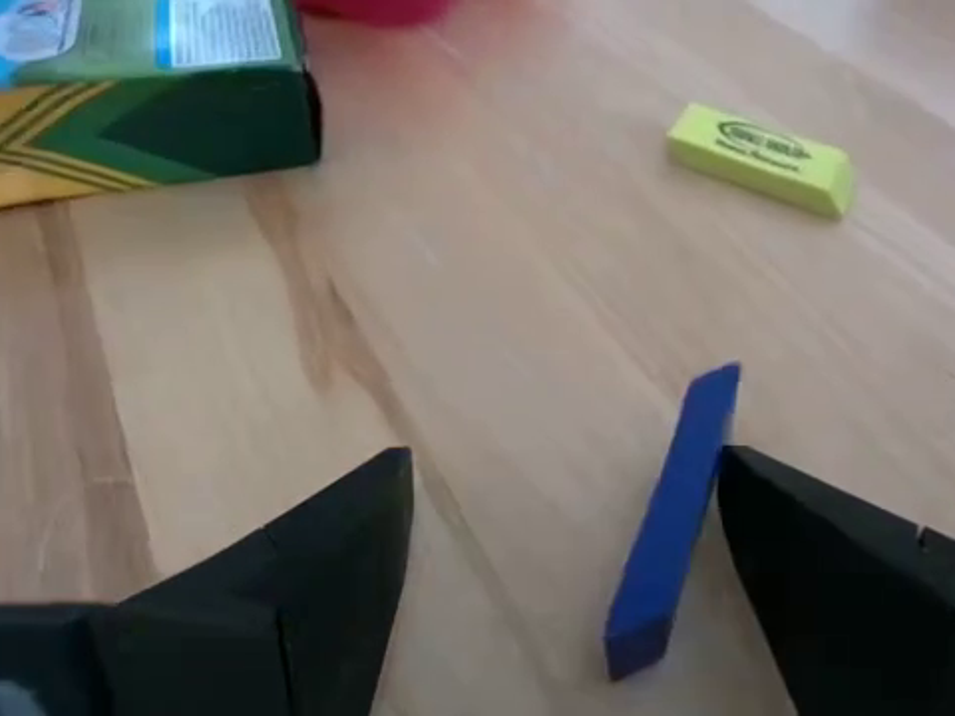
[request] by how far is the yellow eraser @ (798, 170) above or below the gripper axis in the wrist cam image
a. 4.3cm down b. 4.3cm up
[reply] b.
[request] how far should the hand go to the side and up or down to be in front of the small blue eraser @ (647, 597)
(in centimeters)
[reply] 0.9cm right and 0.5cm down
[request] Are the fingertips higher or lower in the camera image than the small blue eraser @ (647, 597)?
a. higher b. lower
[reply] a.
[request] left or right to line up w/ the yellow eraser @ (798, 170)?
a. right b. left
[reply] a.
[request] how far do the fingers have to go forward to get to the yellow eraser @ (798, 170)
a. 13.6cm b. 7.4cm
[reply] b.
